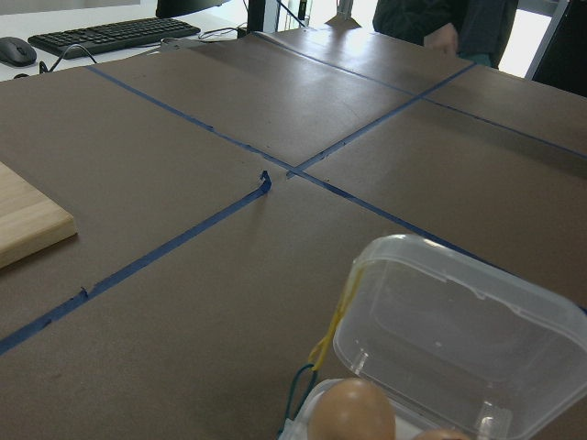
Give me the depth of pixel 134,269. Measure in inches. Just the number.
13.1
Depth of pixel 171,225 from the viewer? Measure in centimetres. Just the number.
38.2
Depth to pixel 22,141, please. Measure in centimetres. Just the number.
45.8
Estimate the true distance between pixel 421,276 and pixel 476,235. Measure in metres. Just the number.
0.305
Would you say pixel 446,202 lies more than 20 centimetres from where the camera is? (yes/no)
Yes.
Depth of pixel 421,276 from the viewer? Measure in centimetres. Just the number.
17.5
